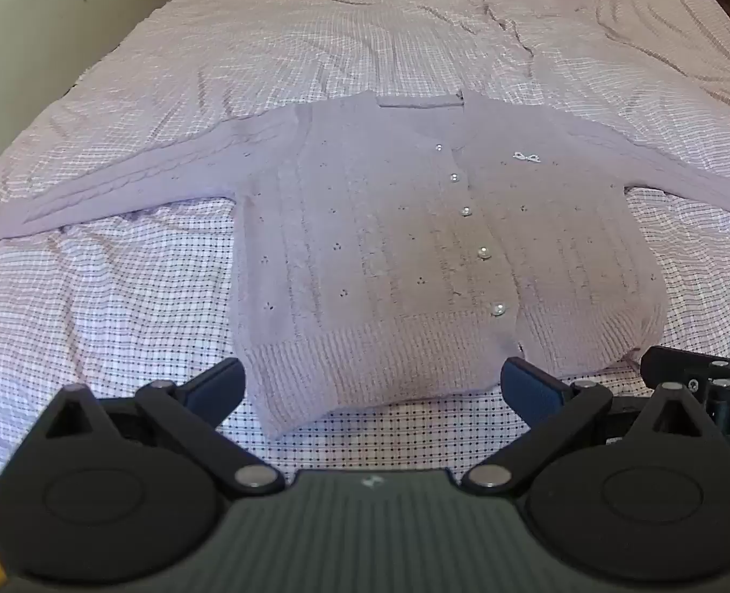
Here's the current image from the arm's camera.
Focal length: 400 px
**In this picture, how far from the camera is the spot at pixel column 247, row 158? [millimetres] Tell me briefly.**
The distance between the lens and the spot at pixel column 247, row 158 is 464 millimetres.

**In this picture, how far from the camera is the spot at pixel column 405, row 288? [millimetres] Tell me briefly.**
The distance between the lens and the spot at pixel column 405, row 288 is 360 millimetres.

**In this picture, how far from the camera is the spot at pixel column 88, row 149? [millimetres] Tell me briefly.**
The distance between the lens and the spot at pixel column 88, row 149 is 492 millimetres.

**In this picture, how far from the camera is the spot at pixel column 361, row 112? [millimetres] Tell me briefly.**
The distance between the lens and the spot at pixel column 361, row 112 is 543 millimetres.

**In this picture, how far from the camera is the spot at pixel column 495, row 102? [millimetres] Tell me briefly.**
The distance between the lens and the spot at pixel column 495, row 102 is 581 millimetres.

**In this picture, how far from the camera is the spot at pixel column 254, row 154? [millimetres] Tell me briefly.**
The distance between the lens and the spot at pixel column 254, row 154 is 467 millimetres.

